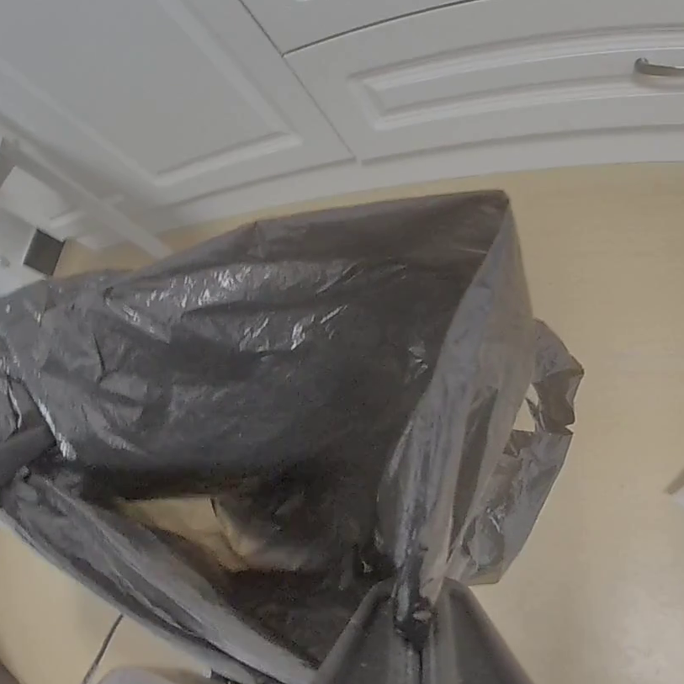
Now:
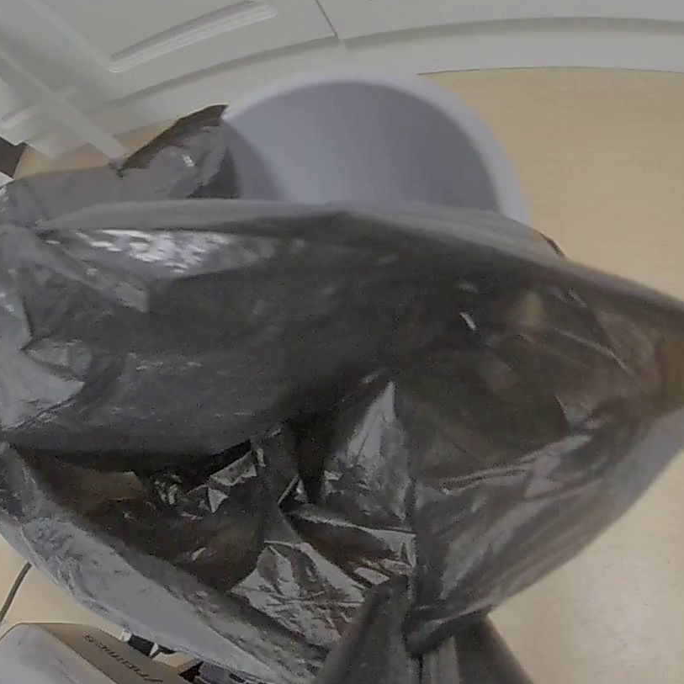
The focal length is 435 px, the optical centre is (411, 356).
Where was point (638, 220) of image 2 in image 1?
[618, 301]
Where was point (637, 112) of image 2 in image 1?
[613, 204]
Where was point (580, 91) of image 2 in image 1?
[563, 189]
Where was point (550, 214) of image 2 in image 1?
[544, 303]
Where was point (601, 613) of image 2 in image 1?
[607, 634]
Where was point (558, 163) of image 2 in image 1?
[548, 257]
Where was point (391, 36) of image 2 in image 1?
[400, 155]
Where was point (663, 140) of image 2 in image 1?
[636, 228]
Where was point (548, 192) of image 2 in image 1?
[541, 284]
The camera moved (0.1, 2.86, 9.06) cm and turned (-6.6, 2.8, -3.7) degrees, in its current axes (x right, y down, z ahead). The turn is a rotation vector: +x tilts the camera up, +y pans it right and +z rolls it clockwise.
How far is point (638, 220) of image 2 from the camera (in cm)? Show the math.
Same point in image 1: (618, 301)
Lens distortion: too large to triangulate
Depth by eye ~ 37.3 cm
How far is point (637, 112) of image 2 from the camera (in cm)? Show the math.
Same point in image 1: (613, 204)
Lens distortion: too large to triangulate
Depth by eye ~ 39.1 cm
